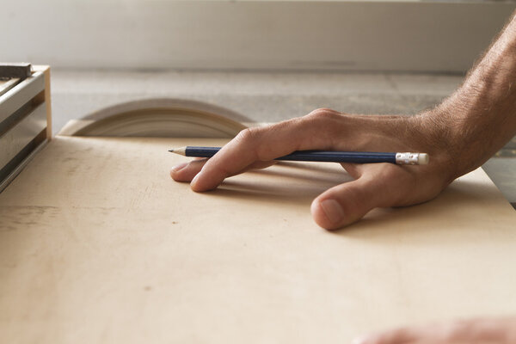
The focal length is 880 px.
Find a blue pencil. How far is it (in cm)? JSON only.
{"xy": [326, 156], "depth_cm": 56.6}
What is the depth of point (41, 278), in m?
0.459
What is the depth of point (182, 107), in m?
0.664
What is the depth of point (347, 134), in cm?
57.9
